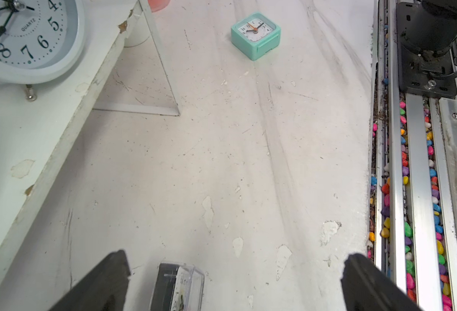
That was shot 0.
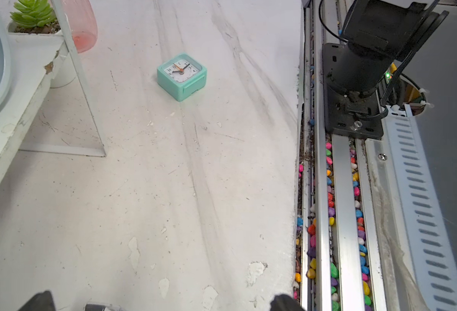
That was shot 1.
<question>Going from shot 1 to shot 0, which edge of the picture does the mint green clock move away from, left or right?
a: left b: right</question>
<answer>a</answer>
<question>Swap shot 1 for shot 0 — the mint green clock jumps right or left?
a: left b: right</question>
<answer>b</answer>
